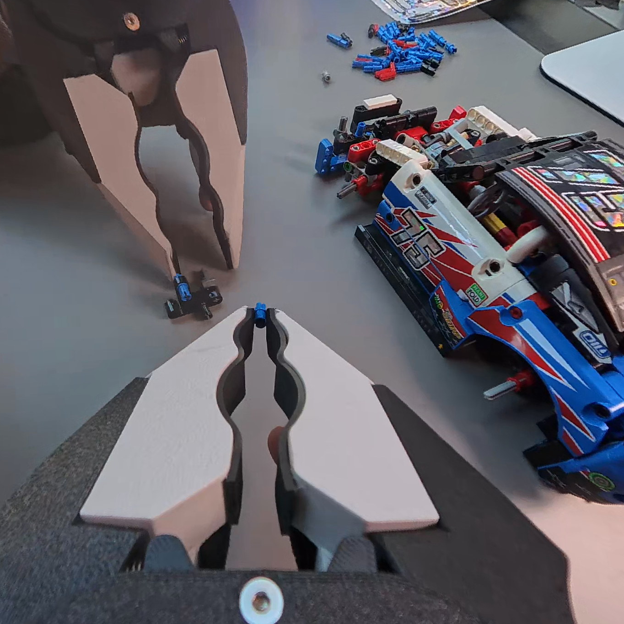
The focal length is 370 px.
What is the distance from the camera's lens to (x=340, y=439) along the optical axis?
7.8 cm

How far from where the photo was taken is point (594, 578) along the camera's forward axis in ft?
0.527

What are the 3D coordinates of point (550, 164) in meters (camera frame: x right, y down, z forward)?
(0.106, -0.066, 0.193)

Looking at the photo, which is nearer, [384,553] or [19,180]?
[384,553]

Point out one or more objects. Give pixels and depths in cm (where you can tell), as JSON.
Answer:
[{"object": "car", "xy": [537, 286], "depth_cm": 17.6}, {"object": "blue pin", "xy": [259, 314]}]

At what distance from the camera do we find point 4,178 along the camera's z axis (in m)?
0.234

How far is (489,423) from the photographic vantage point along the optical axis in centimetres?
19.2

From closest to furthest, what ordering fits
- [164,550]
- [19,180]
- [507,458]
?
1. [164,550]
2. [507,458]
3. [19,180]

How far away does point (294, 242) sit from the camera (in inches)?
9.44

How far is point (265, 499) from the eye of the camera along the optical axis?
154 mm

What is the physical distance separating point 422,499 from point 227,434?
4.0 cm

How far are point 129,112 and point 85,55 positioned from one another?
1.03 inches

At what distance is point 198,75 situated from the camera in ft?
0.578

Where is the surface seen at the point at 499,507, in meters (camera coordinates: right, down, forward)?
(0.033, 0.035, 0.068)

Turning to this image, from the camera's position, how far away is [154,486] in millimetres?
63

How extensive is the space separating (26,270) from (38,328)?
0.043m

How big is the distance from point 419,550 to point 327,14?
49.3cm
